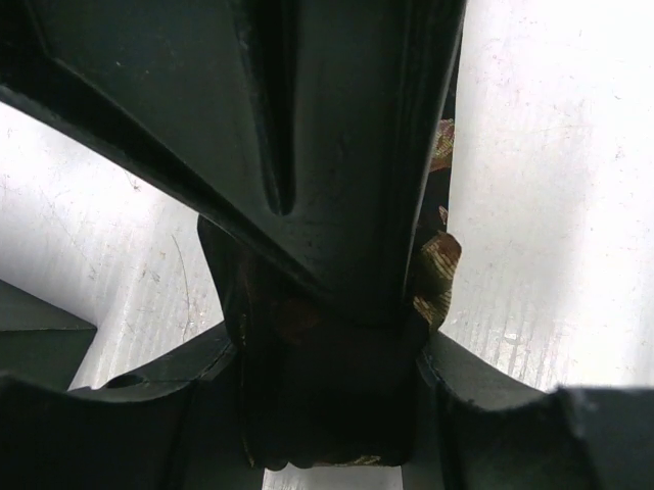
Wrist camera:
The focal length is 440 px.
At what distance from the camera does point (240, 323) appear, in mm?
About 99 mm.

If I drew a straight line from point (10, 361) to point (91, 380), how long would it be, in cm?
About 3.6 cm.

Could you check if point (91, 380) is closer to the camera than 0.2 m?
Yes.

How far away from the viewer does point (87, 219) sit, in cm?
About 17.3 cm.

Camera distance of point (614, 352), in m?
About 0.141 m.

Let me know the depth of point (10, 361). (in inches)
About 5.1 in.

